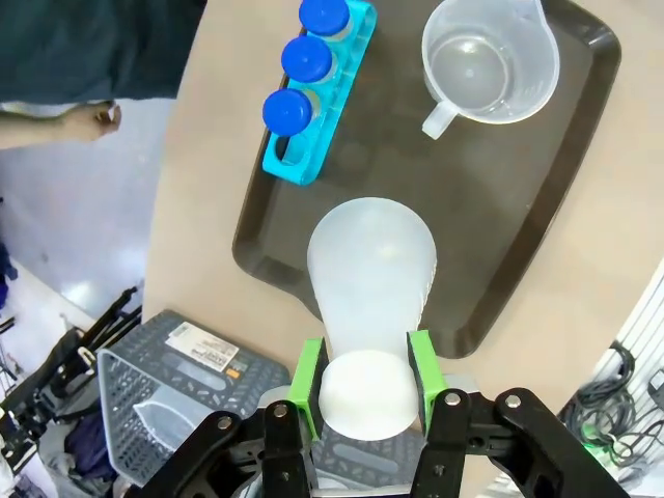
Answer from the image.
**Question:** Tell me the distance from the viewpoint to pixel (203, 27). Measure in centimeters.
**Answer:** Roughly 34.2 cm from the viewpoint.

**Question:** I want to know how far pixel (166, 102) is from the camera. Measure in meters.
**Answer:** The depth is 1.327 m.

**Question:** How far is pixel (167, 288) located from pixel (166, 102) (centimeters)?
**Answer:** I get 116.8 cm.

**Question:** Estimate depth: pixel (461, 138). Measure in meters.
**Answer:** Approximately 0.333 m.

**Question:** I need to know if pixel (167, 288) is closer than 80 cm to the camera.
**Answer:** Yes

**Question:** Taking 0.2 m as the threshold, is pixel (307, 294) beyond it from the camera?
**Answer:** Yes

